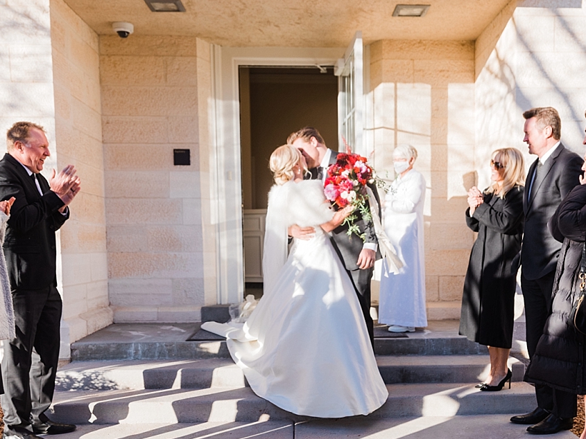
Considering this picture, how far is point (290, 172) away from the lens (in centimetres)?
374

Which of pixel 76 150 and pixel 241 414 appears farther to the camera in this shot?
pixel 76 150

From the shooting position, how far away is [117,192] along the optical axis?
565cm

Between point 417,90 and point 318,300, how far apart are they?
309 cm

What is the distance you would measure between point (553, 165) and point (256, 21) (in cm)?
326

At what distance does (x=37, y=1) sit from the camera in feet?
14.6

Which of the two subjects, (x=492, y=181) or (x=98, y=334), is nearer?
(x=492, y=181)

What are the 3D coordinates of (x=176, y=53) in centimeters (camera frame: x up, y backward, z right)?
(183, -556, -128)

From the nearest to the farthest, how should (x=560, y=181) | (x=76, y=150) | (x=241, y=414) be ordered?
(x=560, y=181) < (x=241, y=414) < (x=76, y=150)

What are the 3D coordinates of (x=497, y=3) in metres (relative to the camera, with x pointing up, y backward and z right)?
(2.05, -4.63, 1.94)

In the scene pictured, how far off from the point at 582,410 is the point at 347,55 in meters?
4.04

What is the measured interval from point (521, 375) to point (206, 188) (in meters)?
3.67

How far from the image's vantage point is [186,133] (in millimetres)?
5633

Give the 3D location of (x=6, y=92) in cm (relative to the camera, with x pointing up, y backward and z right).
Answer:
(112, -452, -251)

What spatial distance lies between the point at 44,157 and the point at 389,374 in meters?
3.10

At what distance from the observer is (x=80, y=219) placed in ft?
16.3

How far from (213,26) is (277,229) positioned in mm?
2636

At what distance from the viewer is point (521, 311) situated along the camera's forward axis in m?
4.72

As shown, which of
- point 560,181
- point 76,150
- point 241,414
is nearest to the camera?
point 560,181

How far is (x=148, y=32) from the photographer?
17.8ft

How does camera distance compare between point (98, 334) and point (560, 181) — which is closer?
point (560, 181)

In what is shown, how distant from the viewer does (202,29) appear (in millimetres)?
5349

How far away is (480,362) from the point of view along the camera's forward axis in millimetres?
4312
